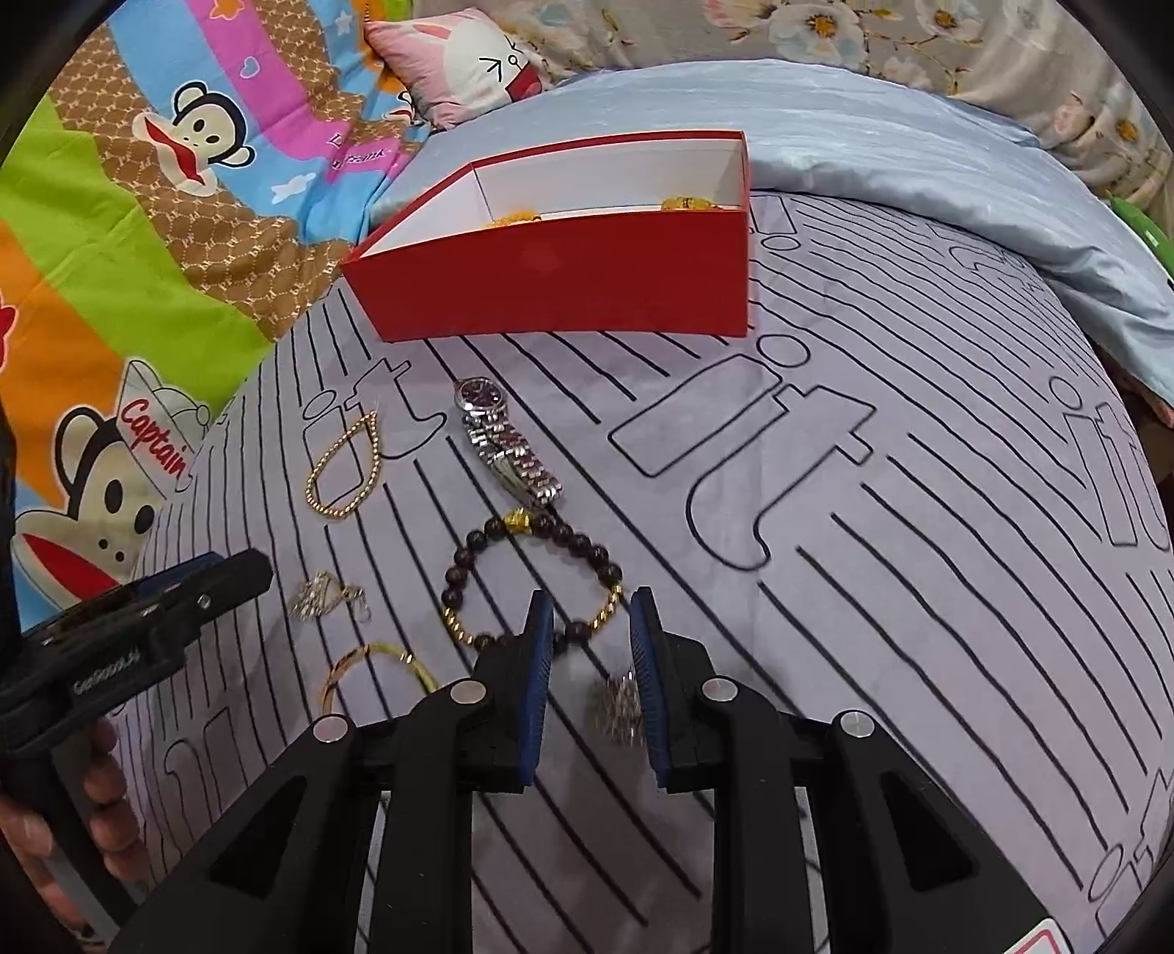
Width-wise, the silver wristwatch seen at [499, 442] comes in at 20 mm.
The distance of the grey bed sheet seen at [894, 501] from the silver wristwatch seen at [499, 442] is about 159 mm.
